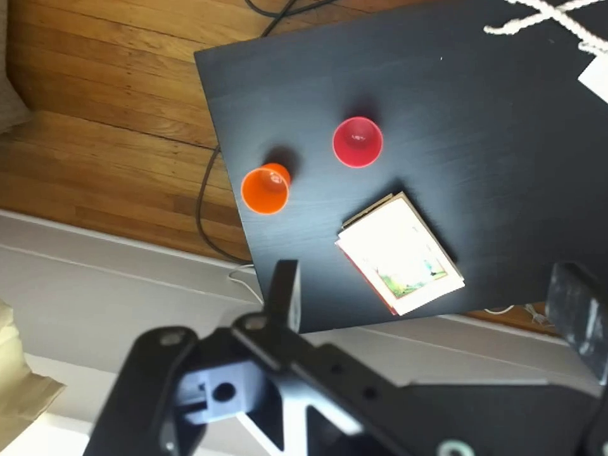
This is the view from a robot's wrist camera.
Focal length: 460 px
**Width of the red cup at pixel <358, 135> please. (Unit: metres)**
0.082 m

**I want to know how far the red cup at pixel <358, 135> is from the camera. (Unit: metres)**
0.782 m

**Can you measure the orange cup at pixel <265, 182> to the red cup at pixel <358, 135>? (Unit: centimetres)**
18.3 cm

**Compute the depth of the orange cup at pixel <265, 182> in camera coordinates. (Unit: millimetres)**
818 mm

